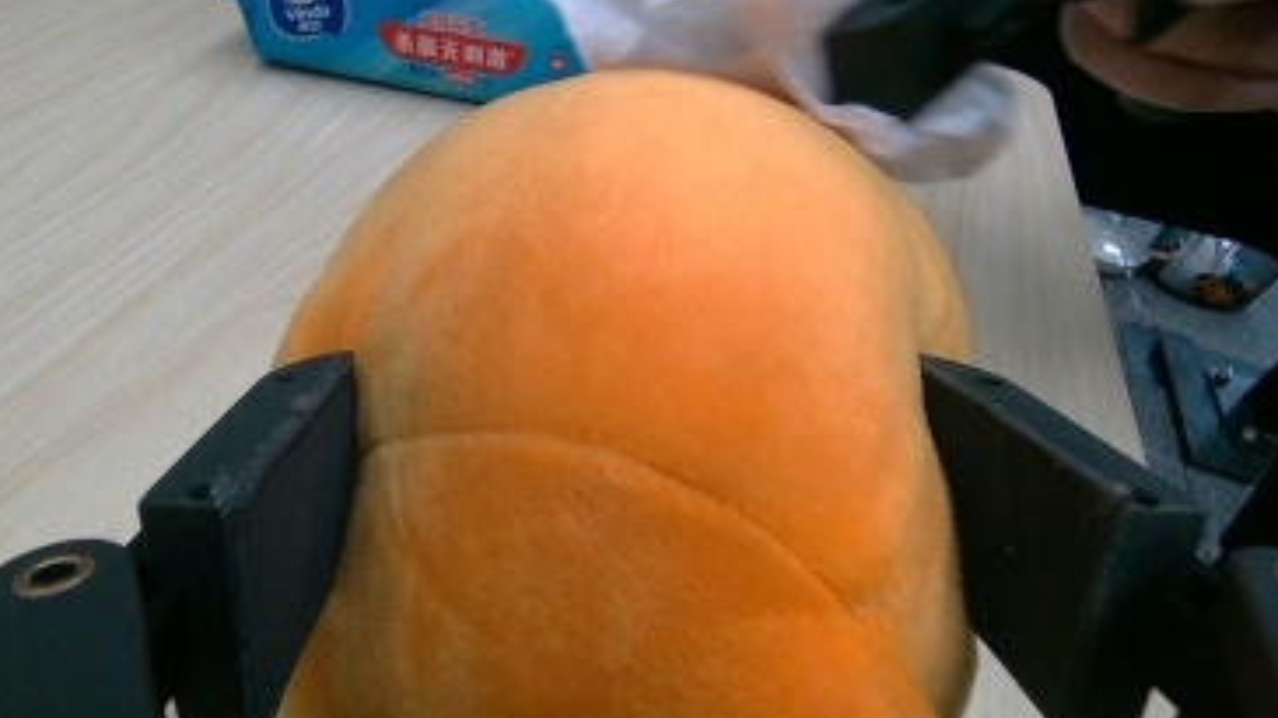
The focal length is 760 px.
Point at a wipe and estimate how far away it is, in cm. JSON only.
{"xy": [702, 1], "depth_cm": 11.7}
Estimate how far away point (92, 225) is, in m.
0.245
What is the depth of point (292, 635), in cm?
7.5
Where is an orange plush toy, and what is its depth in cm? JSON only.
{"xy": [635, 292], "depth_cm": 7.4}
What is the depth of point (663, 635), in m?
0.065
